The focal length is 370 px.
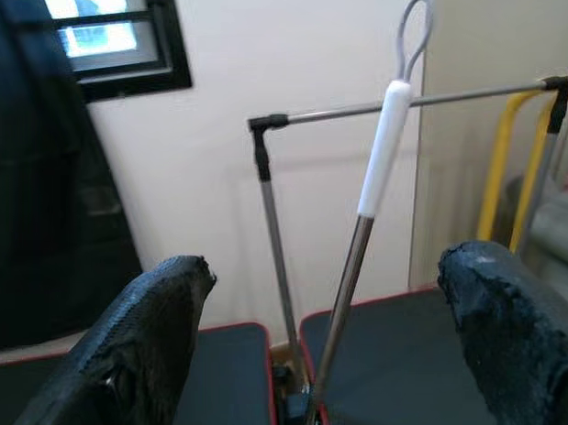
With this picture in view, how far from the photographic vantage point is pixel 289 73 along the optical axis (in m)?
0.79

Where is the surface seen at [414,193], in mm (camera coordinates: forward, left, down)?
(1005, -354, -52)

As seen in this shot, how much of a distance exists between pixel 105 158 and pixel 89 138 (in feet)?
0.14

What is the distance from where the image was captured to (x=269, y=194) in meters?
0.61

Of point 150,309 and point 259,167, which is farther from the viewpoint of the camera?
point 259,167

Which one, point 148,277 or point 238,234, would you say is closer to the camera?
point 148,277

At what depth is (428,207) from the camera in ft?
3.44

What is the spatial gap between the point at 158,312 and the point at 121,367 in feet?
0.05

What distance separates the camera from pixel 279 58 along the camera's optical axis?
0.77m

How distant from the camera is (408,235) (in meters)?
1.07

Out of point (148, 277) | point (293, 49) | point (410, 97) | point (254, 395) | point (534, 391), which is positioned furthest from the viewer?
point (293, 49)

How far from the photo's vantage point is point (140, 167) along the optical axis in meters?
0.78

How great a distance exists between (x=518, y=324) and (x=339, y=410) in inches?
19.56

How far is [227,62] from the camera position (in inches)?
29.73

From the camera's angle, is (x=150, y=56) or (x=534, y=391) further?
(x=150, y=56)

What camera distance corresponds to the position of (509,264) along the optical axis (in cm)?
7.7

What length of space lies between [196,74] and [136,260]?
1.380ft

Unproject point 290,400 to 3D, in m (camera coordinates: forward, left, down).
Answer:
(0.570, -0.010, 0.288)

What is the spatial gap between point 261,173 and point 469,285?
0.52 meters

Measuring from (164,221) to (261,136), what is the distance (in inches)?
15.02

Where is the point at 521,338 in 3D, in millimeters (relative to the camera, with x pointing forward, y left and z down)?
(69, -45, 24)

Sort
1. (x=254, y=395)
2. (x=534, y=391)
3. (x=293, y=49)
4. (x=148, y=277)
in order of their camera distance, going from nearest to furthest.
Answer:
(x=534, y=391) < (x=148, y=277) < (x=254, y=395) < (x=293, y=49)

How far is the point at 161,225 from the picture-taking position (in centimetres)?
84.5
